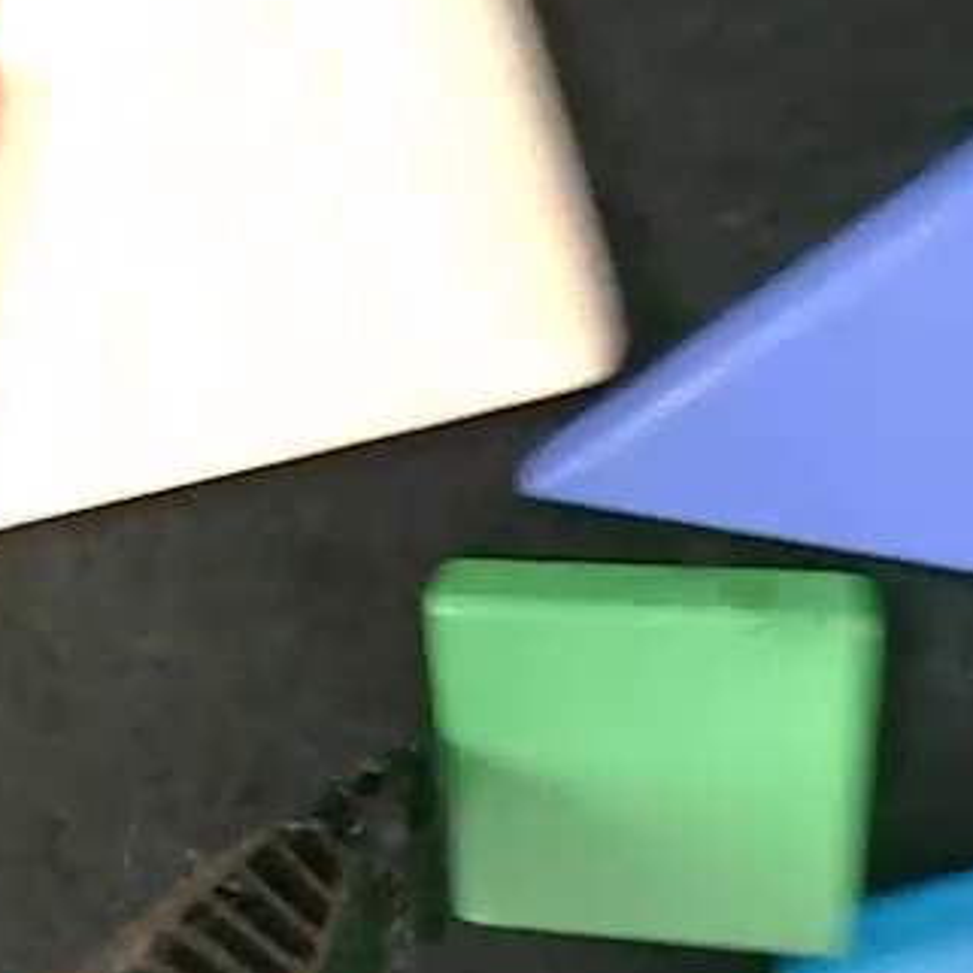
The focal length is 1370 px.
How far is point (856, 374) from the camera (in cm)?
10.6
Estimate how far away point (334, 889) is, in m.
0.110
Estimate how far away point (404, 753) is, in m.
0.130
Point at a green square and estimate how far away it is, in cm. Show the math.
Location: (653, 728)
Edge pixels: (440, 746), (870, 765)
Apparent size = √((870 − 440)² + (765 − 746)²) = 430 px
True size ≈ 3.8 cm
Distance = focal length × true size / apparent size = 1370 × 3.8 / 430 = 12.1 cm
